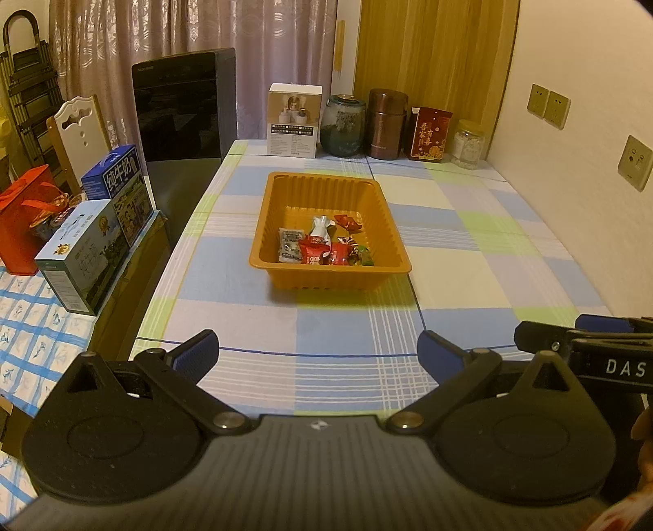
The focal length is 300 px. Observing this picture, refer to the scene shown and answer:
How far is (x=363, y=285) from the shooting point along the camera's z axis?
16.96 inches

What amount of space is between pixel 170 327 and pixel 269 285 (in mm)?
155

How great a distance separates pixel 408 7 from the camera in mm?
609

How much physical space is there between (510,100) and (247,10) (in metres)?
1.362

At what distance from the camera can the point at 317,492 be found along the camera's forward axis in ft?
0.133

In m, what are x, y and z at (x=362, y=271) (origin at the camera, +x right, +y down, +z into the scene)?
(0.057, 0.017, 0.385)

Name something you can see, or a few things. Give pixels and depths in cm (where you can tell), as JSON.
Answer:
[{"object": "black appliance", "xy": [186, 118], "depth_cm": 87.8}, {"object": "brown canister", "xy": [386, 123], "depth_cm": 76.5}, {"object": "small jar", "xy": [468, 142], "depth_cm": 79.6}, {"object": "orange plastic tray", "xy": [273, 213]}, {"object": "glass jar", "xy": [343, 124]}, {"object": "red packet", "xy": [430, 135], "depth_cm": 78.9}]

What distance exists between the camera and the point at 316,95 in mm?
682

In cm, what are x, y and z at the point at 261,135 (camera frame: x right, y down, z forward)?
(-34.1, -74.5, 173.4)

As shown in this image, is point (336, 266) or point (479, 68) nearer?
point (336, 266)

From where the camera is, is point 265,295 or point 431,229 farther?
point 431,229

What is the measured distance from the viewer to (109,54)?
3.938 feet

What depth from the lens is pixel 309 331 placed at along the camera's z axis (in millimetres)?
386

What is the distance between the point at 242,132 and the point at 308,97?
45.44 inches

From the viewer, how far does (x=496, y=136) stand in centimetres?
85.7

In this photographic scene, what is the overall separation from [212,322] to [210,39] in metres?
1.657

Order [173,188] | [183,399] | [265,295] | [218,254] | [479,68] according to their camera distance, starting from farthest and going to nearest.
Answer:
[173,188] → [479,68] → [218,254] → [265,295] → [183,399]

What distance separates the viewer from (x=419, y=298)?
0.441 metres
